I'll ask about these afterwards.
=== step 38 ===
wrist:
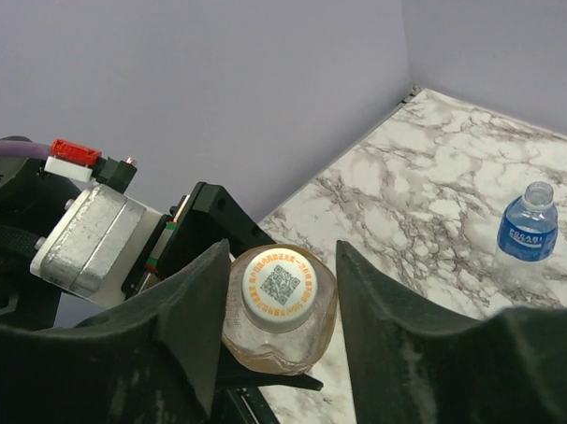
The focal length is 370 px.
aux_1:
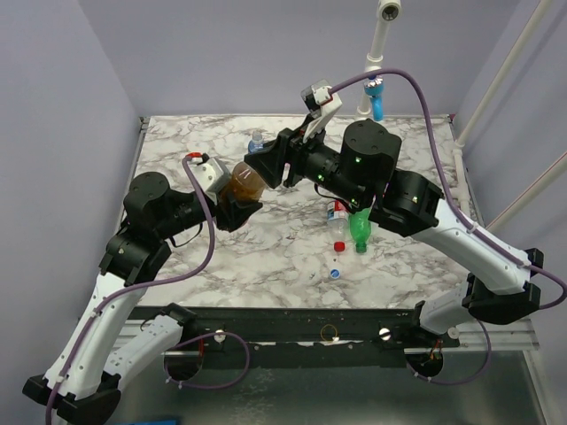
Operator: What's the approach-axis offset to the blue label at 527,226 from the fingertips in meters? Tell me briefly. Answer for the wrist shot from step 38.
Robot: 0.174 m.
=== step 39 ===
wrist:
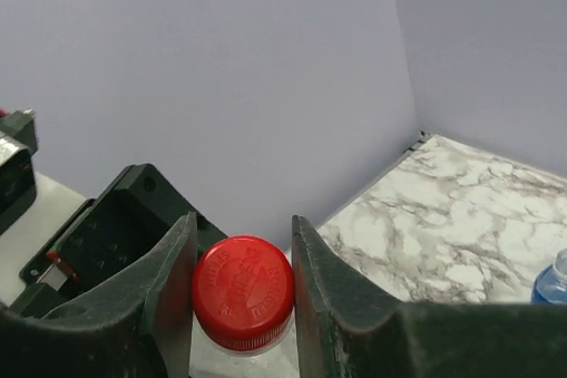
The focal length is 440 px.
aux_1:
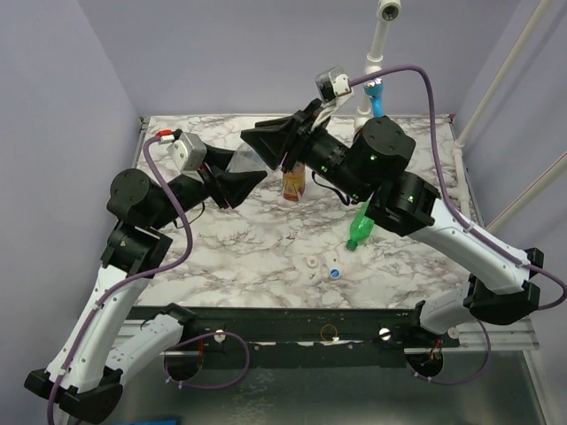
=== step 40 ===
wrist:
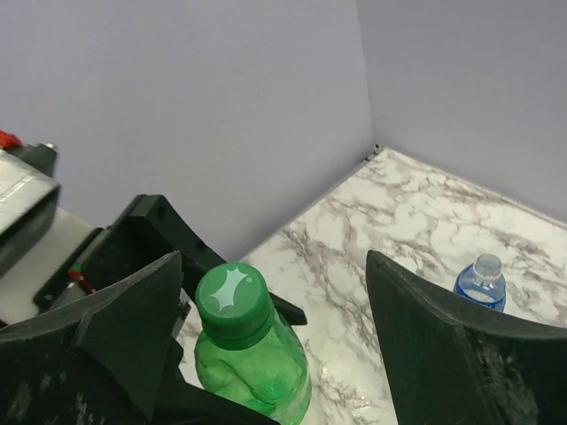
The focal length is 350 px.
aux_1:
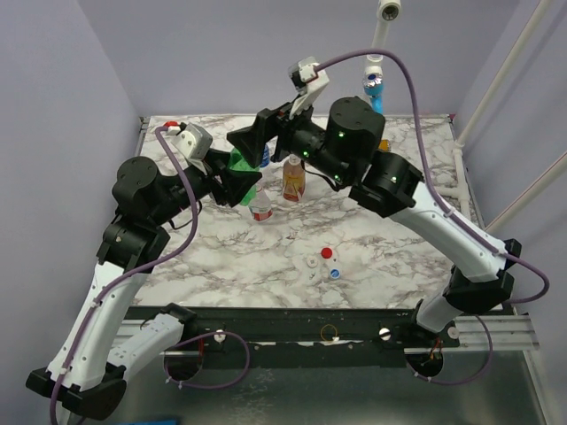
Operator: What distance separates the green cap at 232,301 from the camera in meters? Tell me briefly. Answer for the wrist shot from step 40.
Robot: Maybe 0.138 m.
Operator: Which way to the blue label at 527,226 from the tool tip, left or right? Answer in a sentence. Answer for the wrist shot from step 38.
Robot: I'd say right.
